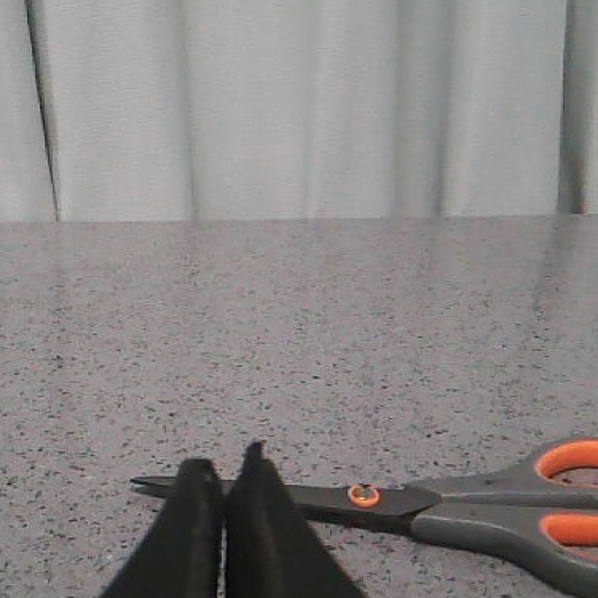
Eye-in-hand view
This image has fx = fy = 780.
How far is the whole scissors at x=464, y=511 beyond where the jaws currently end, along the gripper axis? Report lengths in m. About 0.116 metres.
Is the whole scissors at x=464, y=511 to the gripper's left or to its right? Easy: right.
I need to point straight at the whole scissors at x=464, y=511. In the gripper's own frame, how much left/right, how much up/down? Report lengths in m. Move 0.079 metres right and 0.084 metres down.
